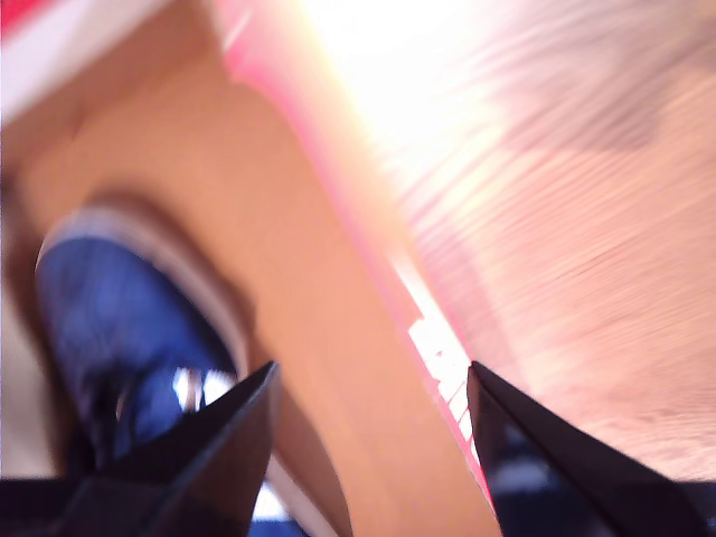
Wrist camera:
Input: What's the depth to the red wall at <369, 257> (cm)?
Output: 25.7 cm from the camera.
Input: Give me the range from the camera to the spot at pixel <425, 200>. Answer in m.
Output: I'd say 0.244 m.
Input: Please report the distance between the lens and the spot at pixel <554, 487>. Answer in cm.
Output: 8.5 cm or so.
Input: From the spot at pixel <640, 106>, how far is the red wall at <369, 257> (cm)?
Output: I get 13.6 cm.
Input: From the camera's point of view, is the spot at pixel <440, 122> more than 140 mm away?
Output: Yes.
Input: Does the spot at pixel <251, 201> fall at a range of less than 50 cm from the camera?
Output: Yes.
